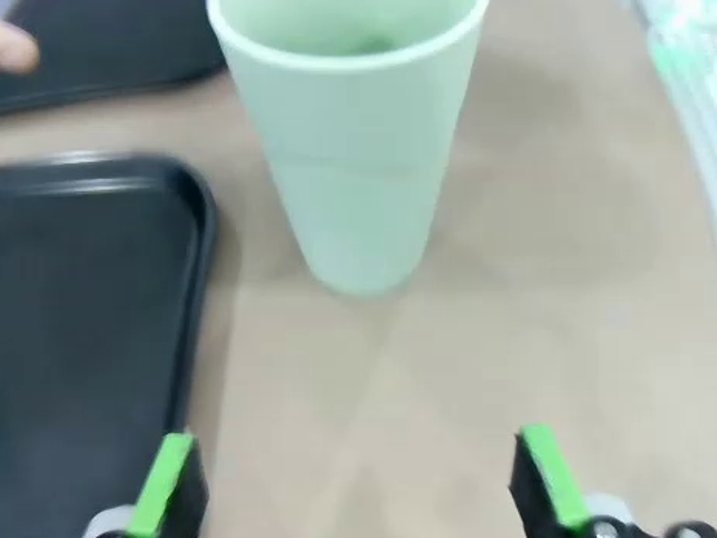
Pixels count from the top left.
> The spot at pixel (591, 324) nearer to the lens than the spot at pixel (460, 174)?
yes
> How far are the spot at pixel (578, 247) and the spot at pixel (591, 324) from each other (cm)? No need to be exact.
approx. 5 cm
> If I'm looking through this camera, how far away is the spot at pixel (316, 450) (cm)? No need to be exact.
approx. 25 cm
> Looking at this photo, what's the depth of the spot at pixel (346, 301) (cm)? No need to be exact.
approx. 28 cm
